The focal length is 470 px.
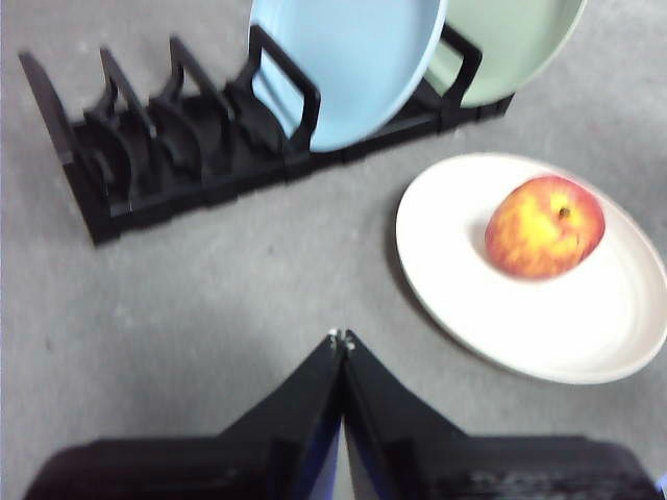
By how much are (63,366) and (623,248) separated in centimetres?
40.0

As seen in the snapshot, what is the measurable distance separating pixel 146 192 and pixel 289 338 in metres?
0.145

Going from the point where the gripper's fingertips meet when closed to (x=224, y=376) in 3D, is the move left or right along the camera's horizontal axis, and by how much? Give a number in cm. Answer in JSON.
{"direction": "left", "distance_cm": 7.1}

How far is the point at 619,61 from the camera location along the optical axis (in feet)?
1.978

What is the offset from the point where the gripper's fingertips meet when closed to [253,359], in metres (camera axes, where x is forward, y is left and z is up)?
(0.168, 0.055, -0.038)

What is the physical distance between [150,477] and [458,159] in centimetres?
38.0

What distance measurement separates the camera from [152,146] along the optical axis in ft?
0.998

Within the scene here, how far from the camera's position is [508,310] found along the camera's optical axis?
0.335 metres

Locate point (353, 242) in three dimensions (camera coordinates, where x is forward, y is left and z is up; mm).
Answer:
(361, -9, 7)

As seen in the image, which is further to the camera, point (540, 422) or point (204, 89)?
point (204, 89)

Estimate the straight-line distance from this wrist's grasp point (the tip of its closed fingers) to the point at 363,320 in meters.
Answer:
0.197

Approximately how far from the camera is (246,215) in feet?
1.190

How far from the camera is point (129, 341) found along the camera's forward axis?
0.944 feet

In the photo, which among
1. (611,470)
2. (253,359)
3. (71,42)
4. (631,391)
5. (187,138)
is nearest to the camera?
(611,470)

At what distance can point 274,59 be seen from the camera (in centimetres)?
37.6

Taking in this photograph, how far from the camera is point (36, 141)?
0.381 metres

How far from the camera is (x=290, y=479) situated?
6.8cm

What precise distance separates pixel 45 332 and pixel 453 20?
42.1 cm

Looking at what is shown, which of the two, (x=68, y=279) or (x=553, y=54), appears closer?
(x=68, y=279)

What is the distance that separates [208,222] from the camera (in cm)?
35.3

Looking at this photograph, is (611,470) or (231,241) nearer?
(611,470)

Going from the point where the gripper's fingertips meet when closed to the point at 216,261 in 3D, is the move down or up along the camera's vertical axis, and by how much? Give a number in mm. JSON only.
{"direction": "up", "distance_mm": 22}

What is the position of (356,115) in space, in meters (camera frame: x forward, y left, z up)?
(0.364, -0.012, 0.104)

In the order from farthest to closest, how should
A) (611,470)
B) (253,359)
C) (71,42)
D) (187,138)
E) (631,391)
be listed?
(71,42)
(187,138)
(631,391)
(253,359)
(611,470)

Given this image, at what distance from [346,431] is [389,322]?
208 mm

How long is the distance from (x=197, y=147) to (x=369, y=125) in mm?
133

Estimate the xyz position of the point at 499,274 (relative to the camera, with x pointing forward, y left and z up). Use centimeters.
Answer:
(35.5, -11.8, -1.8)
